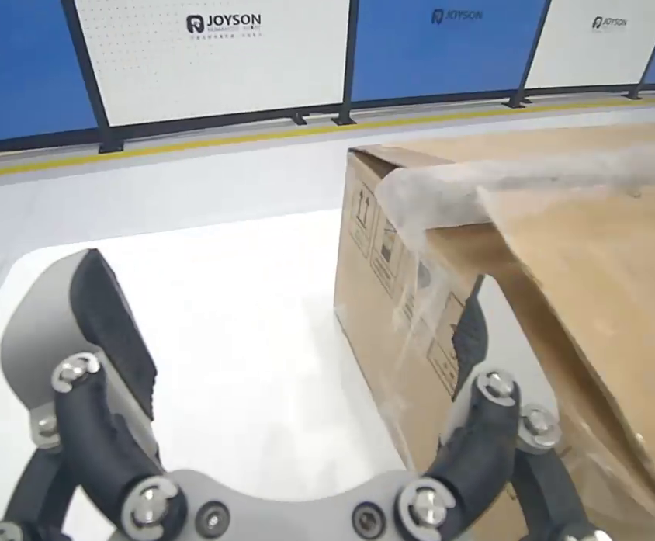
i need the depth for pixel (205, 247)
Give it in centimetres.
42.4 centimeters.

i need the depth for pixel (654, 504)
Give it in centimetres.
9.7 centimeters.

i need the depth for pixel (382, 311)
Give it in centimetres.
24.6 centimeters.

